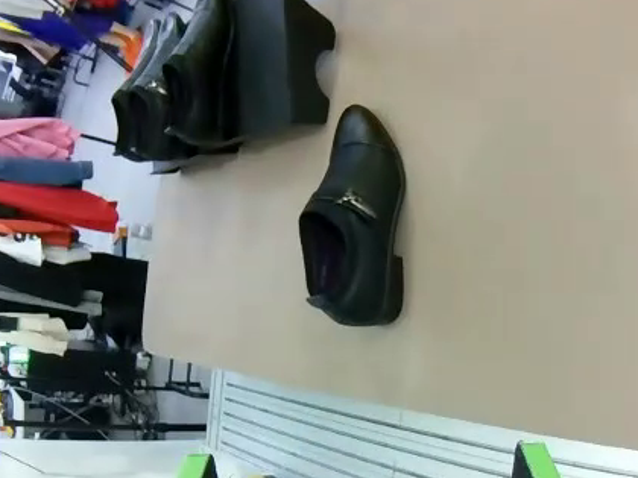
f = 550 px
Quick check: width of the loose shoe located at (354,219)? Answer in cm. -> approx. 11 cm
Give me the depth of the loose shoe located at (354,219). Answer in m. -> approx. 0.56 m
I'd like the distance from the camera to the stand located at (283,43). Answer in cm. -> approx. 68 cm
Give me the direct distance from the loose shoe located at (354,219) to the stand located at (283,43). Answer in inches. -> approx. 12 in
